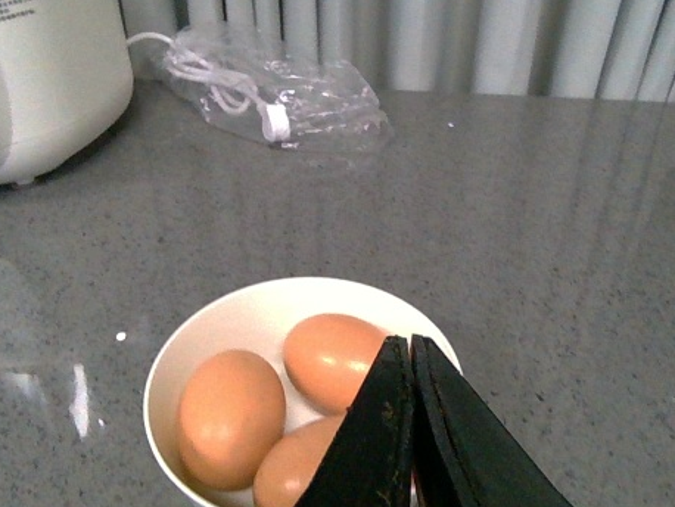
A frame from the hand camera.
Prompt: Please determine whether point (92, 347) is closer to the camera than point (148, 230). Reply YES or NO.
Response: YES

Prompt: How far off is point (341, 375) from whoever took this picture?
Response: 238 mm

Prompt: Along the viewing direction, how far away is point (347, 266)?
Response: 358 mm

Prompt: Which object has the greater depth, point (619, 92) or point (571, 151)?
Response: point (619, 92)

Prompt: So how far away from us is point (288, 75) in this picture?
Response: 476 mm

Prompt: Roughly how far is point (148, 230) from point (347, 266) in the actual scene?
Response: 136 mm

